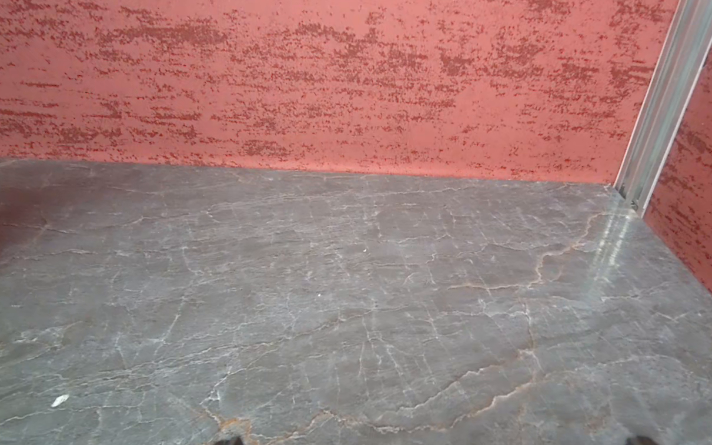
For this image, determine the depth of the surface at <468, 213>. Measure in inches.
Roughly 15.5 inches.
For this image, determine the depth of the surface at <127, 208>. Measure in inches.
Roughly 16.1 inches.
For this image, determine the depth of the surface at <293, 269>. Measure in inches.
Roughly 13.0 inches.
